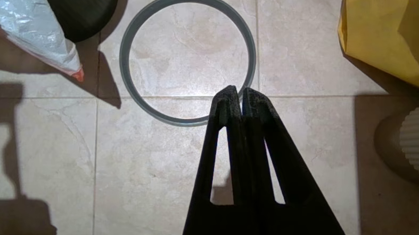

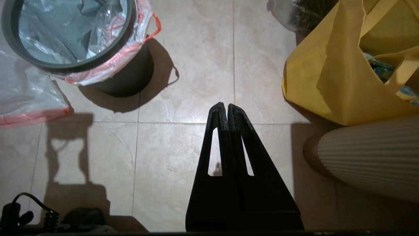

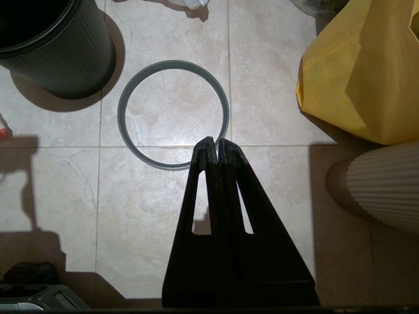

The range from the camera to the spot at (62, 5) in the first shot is 0.517 meters.
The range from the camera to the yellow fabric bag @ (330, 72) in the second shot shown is 0.516 meters.
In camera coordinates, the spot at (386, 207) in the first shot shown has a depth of 0.621 meters.
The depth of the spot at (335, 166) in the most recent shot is 0.634 meters.
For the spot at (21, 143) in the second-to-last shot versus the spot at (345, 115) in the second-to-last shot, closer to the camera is the spot at (345, 115) in the second-to-last shot.
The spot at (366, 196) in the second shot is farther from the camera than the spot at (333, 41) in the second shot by 0.153 meters.
